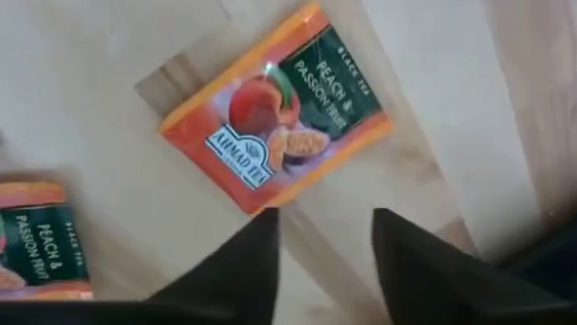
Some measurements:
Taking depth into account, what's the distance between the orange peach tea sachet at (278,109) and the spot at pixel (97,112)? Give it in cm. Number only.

6.8

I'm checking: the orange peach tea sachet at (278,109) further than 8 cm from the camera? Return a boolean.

True

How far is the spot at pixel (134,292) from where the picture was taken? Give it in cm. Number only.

18.6

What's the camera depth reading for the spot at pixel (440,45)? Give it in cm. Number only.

16.0

